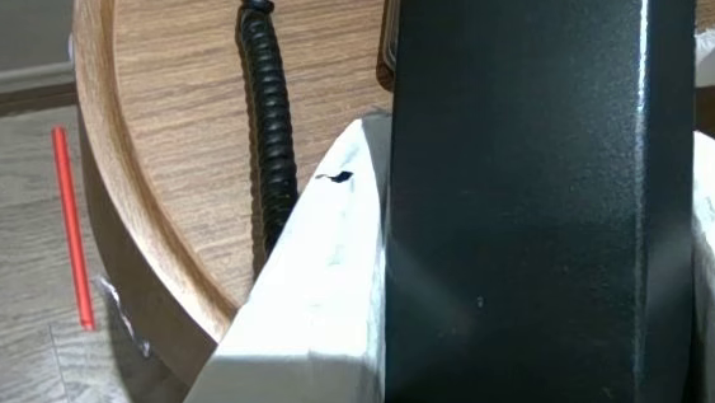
As far as I can tell, pixel 183,187 is 37.5 cm from the camera.
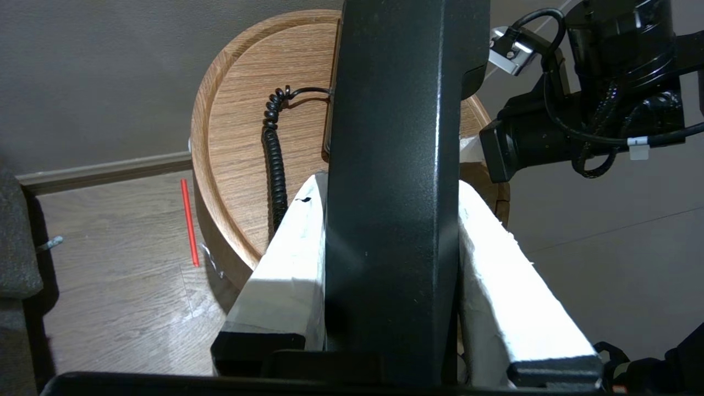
As far as I can tell, pixel 213,221 is 35.5 cm from the camera.
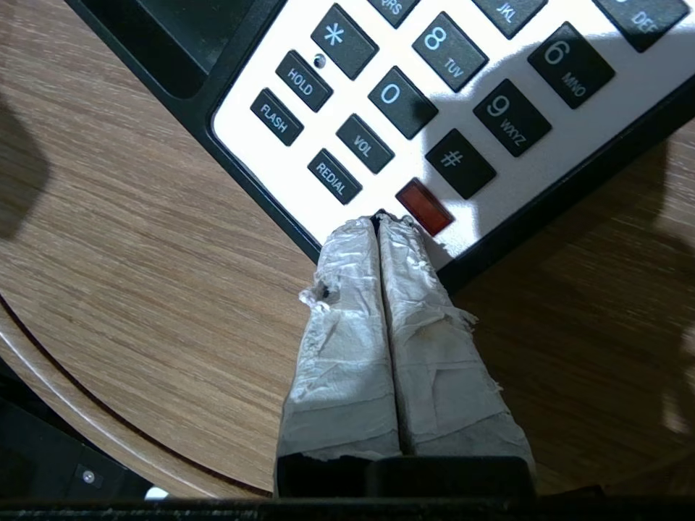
As far as I can tell, pixel 157,354 is 19.7 cm from the camera.
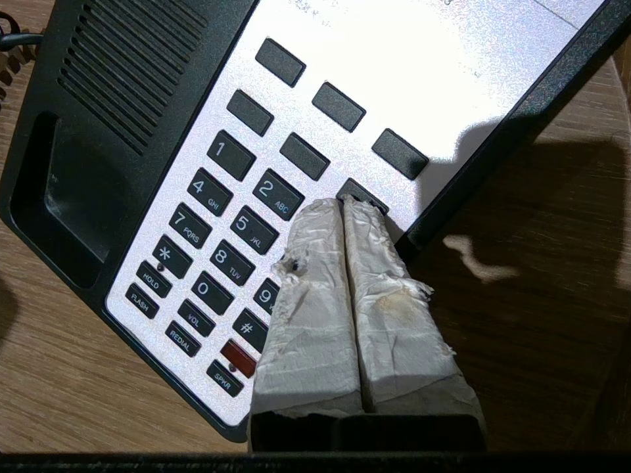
As far as I can tell, the keypad at 229,216 is 13.6 cm from the camera.
